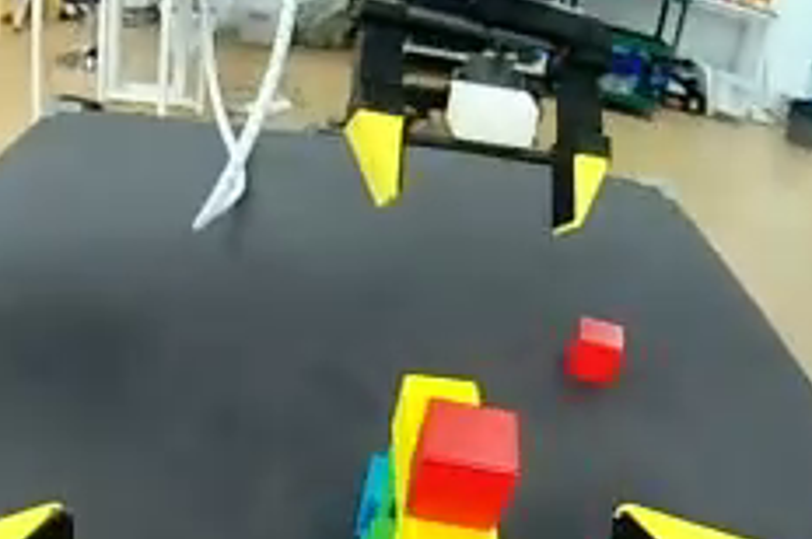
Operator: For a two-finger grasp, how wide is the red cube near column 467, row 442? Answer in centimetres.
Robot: 3.1
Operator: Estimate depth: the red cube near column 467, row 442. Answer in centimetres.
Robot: 22.3
